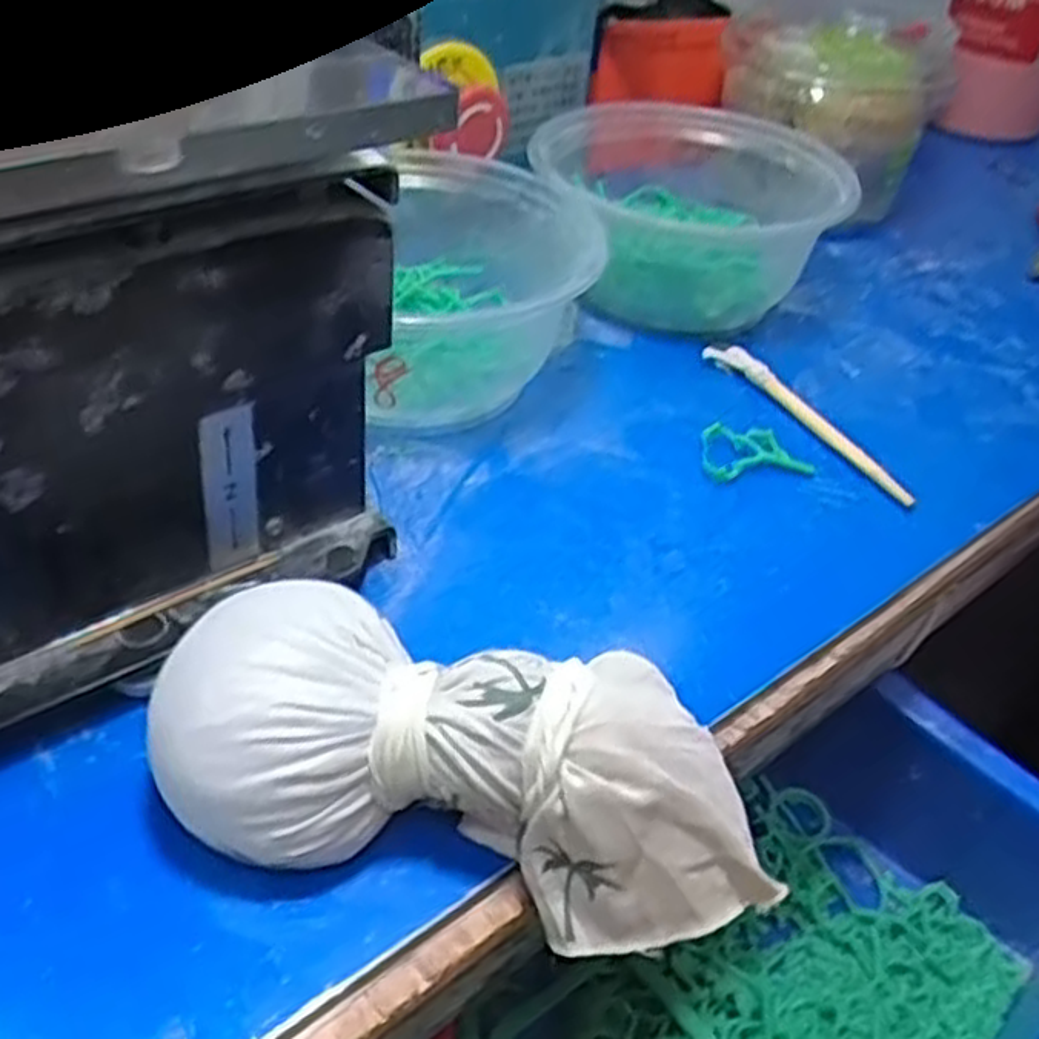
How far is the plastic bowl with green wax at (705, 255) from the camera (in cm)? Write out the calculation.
Endpoints: (531, 168), (853, 170)
Actual span ≈ 14.2 cm
Span in the image = √((853 - 531)² + (170 - 168)²) = 322 px
Focal length ≈ 1040 px
Depth = focal length × actual span / span in the image = 1040 × 14.2 / 322 = 45.9 cm
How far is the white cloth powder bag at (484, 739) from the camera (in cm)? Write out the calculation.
Endpoints: (149, 701), (787, 892)
Actual span ≈ 15.2 cm
Span in the image = √((787 - 149)² + (892 - 701)²) = 666 px
Depth = focal length × actual span / span in the image = 1040 × 15.2 / 666 = 23.7 cm
